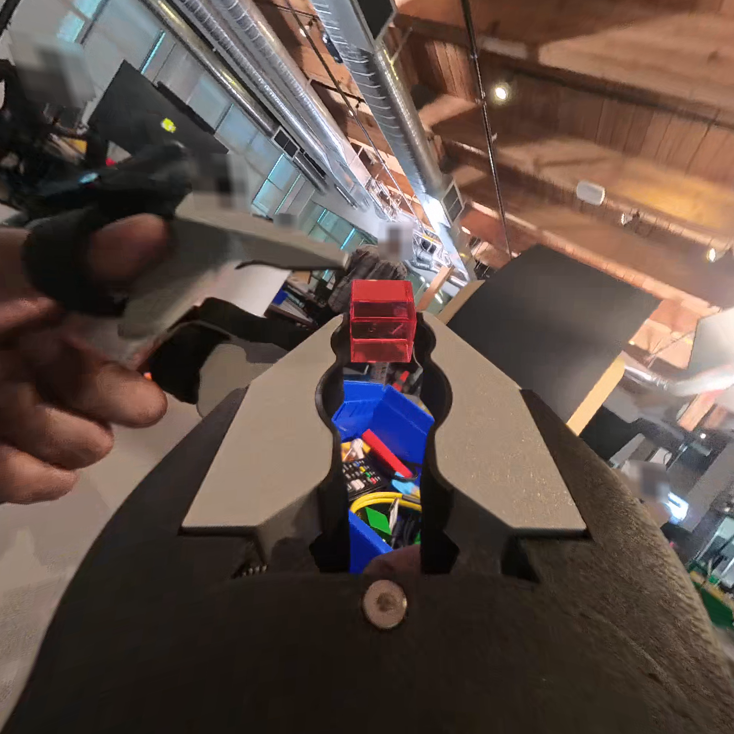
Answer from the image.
[request] Which has more distance from the camera: the red cube near (382,322) or the blue bin near (389,415)?
[reply] the blue bin
[request] If I'm looking through this camera, how far away is the spot at (631,644)? No need to be exact.
[reply] 47 millimetres
[request] From where this photo was taken, how far away is the spot at (209,8)? No need to be exact.
[reply] 4187 millimetres
[request] The spot at (59,272) is how far from the camera? No need to be exact.
[reply] 133 millimetres
[request] Nearer to camera: the spot at (691,165), or the spot at (567,298)?
[reply] the spot at (567,298)
[request] From the camera's point of view, how much farther is the spot at (359,30) than the spot at (353,661)? No need to be exact.
[reply] 2380 millimetres
[request] Distance from the blue bin near (389,415) to the spot at (209,8)? No need to be exact.
[reply] 5877 millimetres
[request] Can you measure the spot at (691,165) to the red cube near (382,322)? No need to be exact.
[reply] 4029 millimetres
